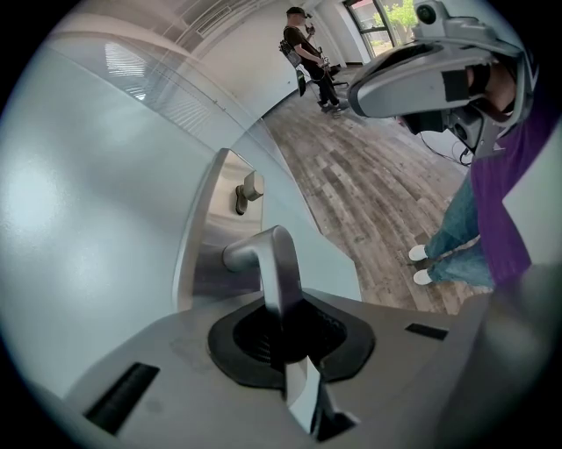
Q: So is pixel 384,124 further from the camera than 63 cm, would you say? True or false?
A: True
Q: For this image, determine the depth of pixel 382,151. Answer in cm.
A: About 105 cm
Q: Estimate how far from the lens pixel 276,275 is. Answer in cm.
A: About 7 cm
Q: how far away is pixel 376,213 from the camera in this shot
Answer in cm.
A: About 90 cm
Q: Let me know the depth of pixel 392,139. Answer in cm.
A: About 103 cm
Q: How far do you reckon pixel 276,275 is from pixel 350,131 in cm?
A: About 200 cm
